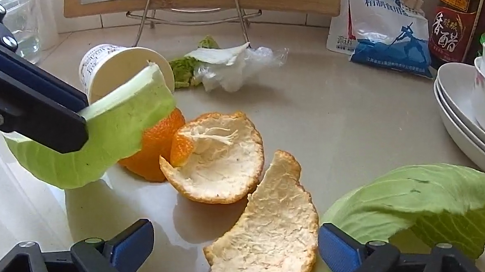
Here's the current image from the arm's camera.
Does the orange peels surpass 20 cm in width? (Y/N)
N
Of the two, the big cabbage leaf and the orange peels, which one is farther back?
orange peels
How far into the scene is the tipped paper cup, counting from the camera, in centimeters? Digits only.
20.2
